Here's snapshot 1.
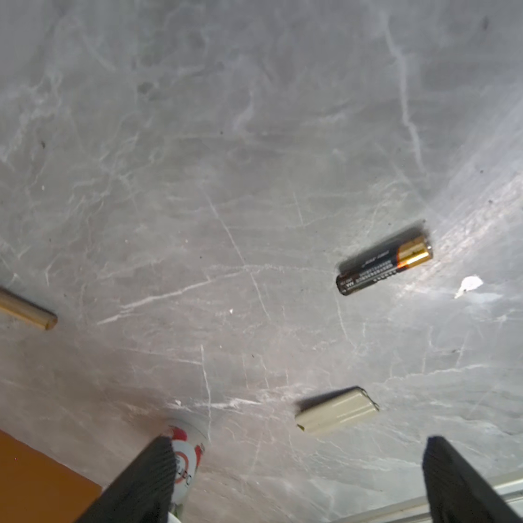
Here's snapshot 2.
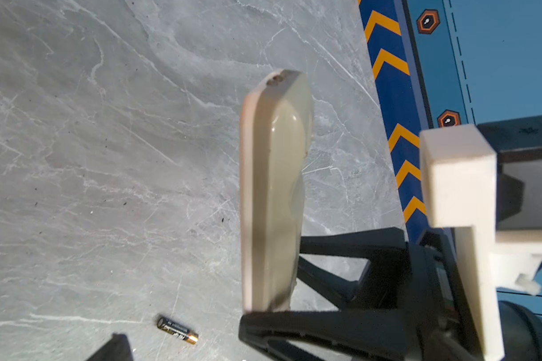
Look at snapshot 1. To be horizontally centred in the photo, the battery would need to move left.
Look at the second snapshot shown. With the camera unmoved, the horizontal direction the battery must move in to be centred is right.
